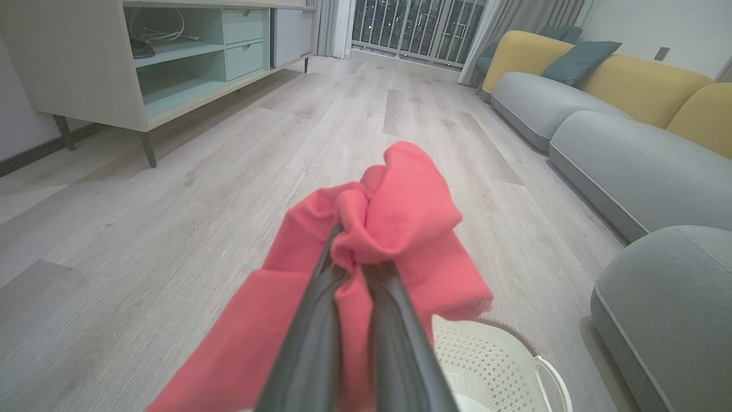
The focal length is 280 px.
1. Estimate the real-world distance between the blue-grey cushion at (578, 60) and the grey sofa at (629, 171).
[1] 6.91 metres [2] 0.94 metres [3] 1.83 metres [4] 3.56 metres
[3] 1.83 metres
2. The low cabinet at (114, 63) and pixel (156, 163): distance?
[1] 0.64 metres [2] 0.38 metres
[2] 0.38 metres
3. How much distance lies between pixel (417, 138) and pixel (382, 66), point to point?
[1] 2.54 metres [2] 1.68 metres
[1] 2.54 metres
4. Could you estimate how far the low cabinet at (114, 63) is from the camera?
[1] 0.38 metres [2] 0.73 metres
[2] 0.73 metres
5. From pixel (364, 106), how far is pixel (496, 281)?
[1] 2.67 metres [2] 1.61 metres
[2] 1.61 metres
6. How far from pixel (74, 80) is pixel (275, 38)?
[1] 0.63 metres [2] 0.19 metres [3] 1.14 metres [4] 0.35 metres
[3] 1.14 metres
